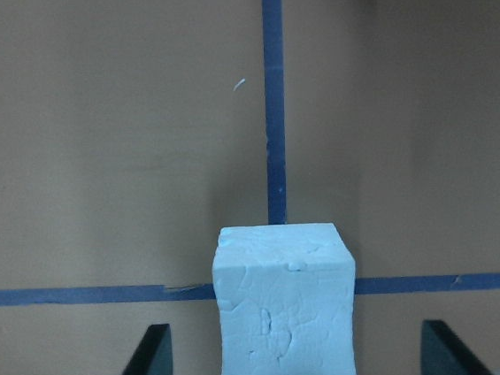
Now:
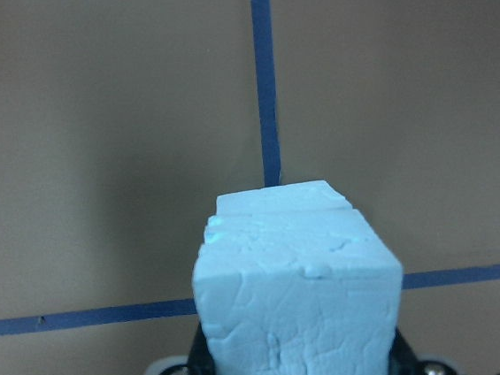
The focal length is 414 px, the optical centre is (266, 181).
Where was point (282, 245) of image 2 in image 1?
moved
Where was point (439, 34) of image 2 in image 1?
out of view
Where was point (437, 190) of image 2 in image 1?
out of view
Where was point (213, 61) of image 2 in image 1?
out of view
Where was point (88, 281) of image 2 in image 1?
[489, 251]
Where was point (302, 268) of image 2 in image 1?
moved
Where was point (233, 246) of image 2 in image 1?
moved
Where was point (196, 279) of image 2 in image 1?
moved
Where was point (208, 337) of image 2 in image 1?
moved
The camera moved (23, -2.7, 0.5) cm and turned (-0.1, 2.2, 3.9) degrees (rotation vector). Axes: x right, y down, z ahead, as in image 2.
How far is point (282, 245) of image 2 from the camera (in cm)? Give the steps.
In image 1: it moved, so can't triangulate
Depth by eye ≈ 13.9 cm
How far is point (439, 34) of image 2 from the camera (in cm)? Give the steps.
In image 1: out of view, so can't triangulate
Depth by eye ≈ 21.9 cm
